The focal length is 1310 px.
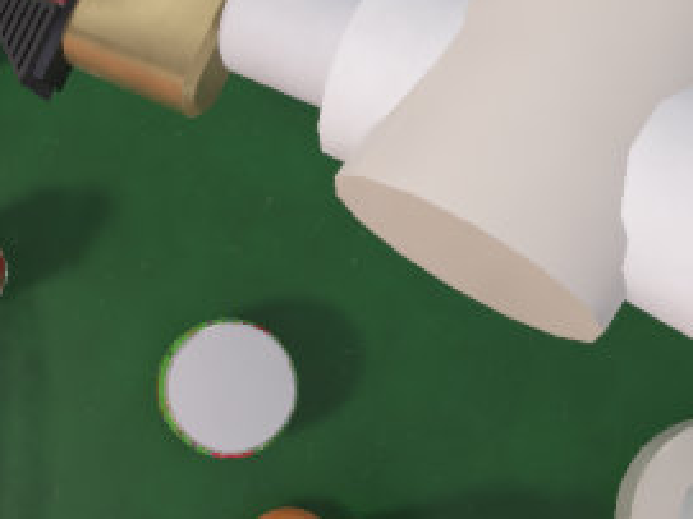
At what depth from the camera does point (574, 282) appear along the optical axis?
1.423 feet

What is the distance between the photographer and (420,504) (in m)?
0.908

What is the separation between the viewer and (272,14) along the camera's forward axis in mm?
486

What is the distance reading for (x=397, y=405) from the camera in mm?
911

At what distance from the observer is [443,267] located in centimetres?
50.4

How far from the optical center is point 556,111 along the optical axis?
431 millimetres
